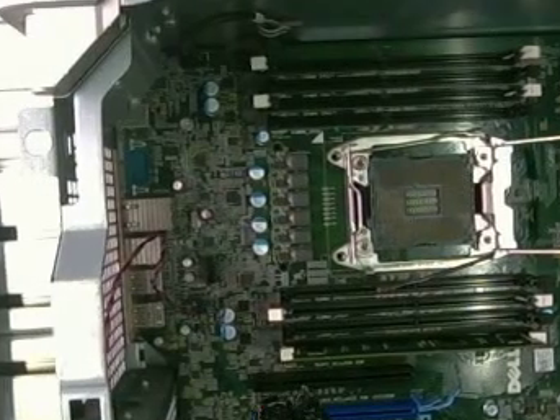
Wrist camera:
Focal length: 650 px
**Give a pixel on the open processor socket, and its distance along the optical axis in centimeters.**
x=420, y=203, 36.1 cm

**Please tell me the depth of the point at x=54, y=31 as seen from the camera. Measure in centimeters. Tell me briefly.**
Roughly 20.8 cm from the viewpoint.

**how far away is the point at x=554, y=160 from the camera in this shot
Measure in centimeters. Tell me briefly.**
Approximately 36.7 cm.

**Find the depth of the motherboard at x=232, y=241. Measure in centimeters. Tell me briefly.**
About 35.7 cm.

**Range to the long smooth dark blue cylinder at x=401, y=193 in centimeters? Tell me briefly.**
I don't see the long smooth dark blue cylinder anywhere in the frame.

